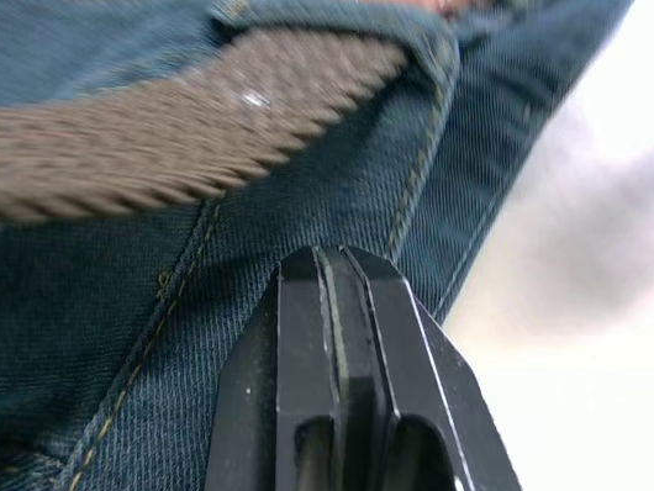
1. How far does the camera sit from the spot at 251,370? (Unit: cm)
Maybe 6.2 centimeters.
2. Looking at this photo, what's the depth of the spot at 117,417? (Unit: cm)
Close to 8.2 centimeters.
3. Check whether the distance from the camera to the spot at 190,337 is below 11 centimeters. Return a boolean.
True
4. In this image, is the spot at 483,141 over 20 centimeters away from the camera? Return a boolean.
False
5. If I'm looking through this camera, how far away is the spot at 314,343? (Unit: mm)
About 63 millimeters from the camera.
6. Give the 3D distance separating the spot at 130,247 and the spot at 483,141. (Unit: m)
0.089 meters or so.
